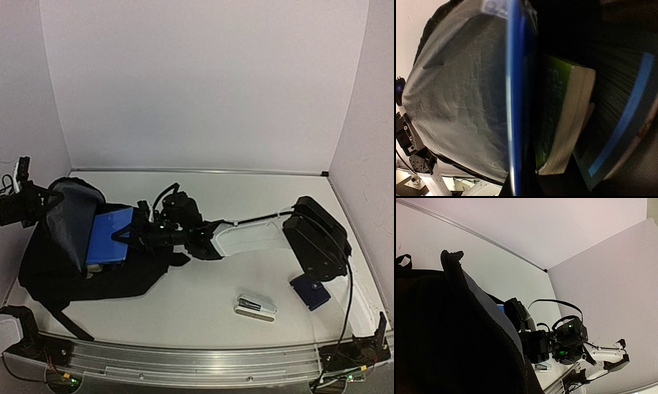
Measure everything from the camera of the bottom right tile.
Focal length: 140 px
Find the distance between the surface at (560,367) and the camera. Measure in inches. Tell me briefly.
Around 26.5 inches.
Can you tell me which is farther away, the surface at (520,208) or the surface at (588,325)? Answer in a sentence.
The surface at (588,325) is deeper.
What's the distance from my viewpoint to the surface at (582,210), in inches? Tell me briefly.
23.0 inches or so.
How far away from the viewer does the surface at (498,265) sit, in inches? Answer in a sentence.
It's about 24.1 inches away.
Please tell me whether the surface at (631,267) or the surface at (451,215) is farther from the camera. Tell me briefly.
Looks like the surface at (631,267).
